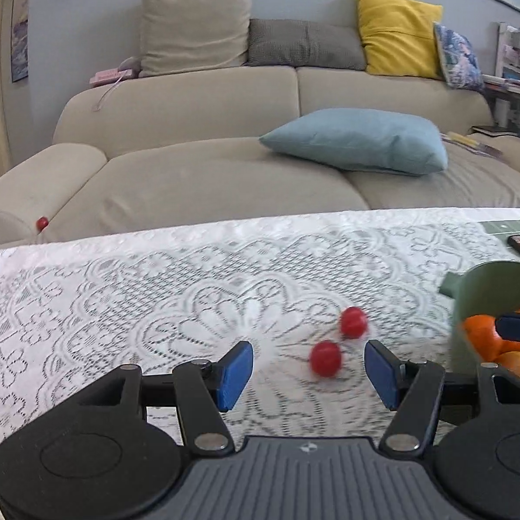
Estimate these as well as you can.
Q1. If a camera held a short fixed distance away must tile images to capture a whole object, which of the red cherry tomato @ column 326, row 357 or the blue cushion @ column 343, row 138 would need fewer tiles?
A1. the red cherry tomato

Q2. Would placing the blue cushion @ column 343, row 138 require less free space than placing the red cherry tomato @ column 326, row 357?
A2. no

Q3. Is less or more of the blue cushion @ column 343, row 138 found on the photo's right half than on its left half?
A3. more

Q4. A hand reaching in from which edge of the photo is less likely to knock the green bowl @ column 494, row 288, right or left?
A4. left

